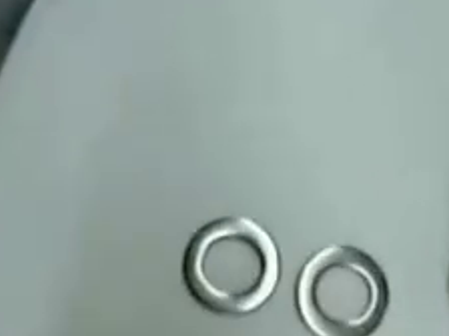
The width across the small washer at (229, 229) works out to 35 millimeters.
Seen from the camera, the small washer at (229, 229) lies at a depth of 156 millimeters.
